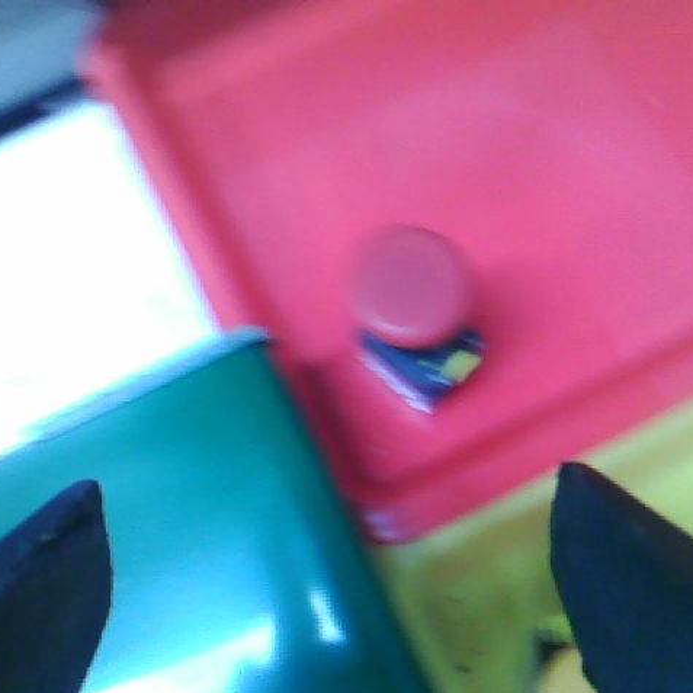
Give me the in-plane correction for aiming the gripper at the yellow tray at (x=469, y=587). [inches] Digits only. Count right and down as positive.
1.9, 4.2
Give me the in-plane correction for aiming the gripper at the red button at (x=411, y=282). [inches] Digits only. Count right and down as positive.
0.9, -0.4
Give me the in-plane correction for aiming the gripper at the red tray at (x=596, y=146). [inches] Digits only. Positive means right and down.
4.5, -1.5
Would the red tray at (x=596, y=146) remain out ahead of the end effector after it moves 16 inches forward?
no
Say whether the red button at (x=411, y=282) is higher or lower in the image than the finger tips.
higher
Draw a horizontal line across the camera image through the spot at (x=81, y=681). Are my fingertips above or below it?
above
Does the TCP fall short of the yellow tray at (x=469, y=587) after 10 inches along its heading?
no
